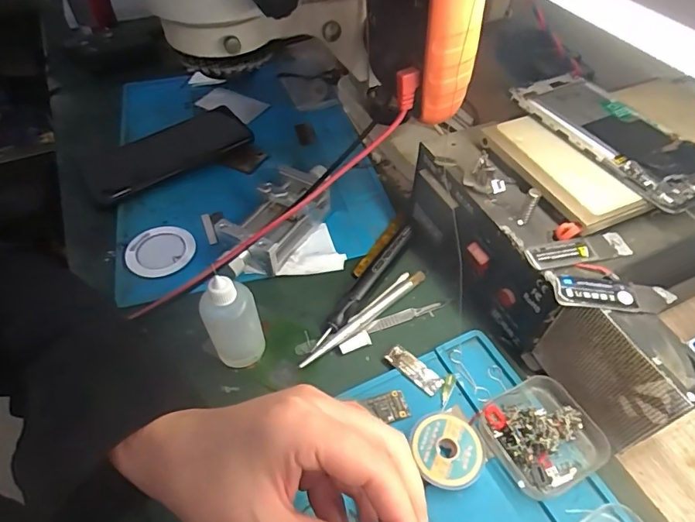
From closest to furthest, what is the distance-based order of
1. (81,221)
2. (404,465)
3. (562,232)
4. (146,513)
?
1. (404,465)
2. (146,513)
3. (562,232)
4. (81,221)

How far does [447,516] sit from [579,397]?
0.113 meters

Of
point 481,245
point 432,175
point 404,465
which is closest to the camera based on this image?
point 404,465

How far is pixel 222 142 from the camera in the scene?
0.488 metres

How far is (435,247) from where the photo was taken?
0.378 meters

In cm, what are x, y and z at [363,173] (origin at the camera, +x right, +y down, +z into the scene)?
(1.6, -8.9, 46.6)

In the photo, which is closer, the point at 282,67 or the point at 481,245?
the point at 481,245

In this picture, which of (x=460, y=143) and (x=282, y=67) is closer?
(x=460, y=143)

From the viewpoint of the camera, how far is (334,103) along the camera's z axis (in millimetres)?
545

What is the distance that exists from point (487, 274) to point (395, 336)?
0.273ft

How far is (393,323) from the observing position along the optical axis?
1.173 feet

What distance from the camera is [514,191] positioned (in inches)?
12.86

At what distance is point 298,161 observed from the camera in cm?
48.6

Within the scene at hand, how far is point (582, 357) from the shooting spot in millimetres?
286

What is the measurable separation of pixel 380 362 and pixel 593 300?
150mm

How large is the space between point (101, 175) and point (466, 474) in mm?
431

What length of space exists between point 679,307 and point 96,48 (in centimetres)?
68.3

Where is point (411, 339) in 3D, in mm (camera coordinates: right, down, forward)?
(49, 60, 352)

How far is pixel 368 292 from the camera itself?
364 millimetres

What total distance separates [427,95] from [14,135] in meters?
0.914

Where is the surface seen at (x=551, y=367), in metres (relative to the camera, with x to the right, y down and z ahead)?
(0.139, 0.072, 0.312)

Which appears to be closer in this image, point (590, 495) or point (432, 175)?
point (590, 495)

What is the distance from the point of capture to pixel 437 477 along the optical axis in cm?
27.3
